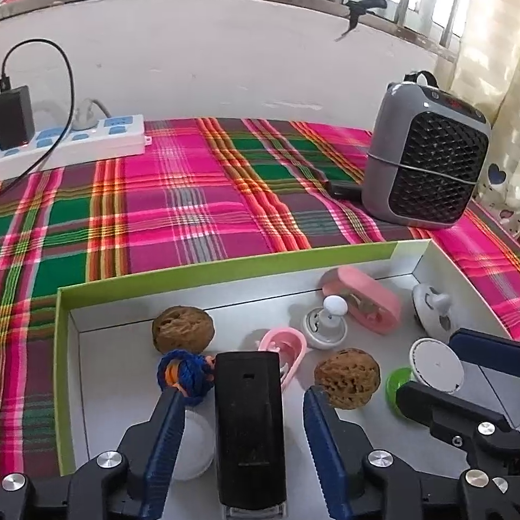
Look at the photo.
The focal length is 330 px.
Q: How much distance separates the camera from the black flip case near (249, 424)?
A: about 11.5 cm
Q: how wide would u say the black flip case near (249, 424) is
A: about 2.4 cm
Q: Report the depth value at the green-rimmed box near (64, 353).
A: about 13.2 cm
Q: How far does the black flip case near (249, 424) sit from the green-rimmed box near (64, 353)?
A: about 8.6 cm
